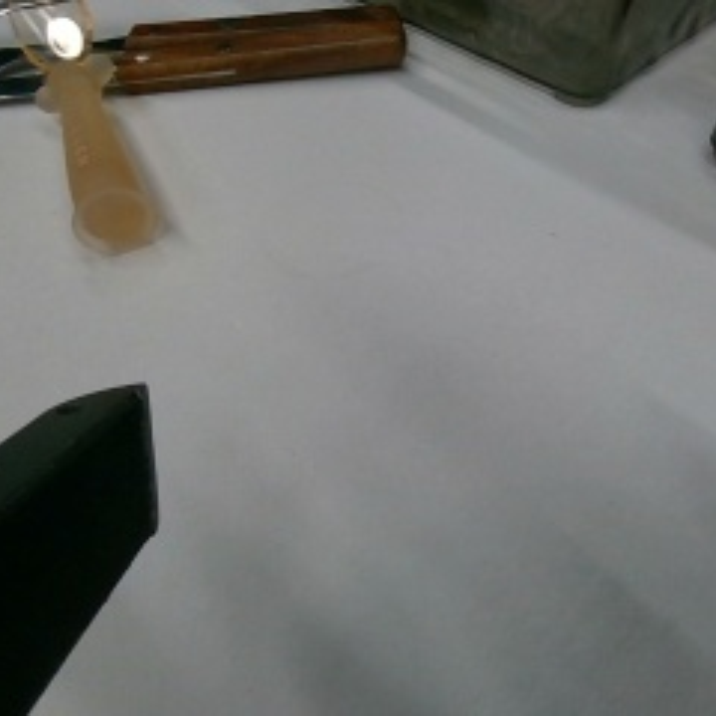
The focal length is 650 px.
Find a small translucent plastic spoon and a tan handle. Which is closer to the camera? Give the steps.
Small translucent plastic spoon: at (117, 216), depth ≈ 17.1 cm
Tan handle: at (281, 46), depth ≈ 21.9 cm
Compare the depths: 17.1 < 21.9
Answer: small translucent plastic spoon
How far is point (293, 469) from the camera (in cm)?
13.5
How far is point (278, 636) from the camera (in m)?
0.12
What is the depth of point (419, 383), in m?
0.15
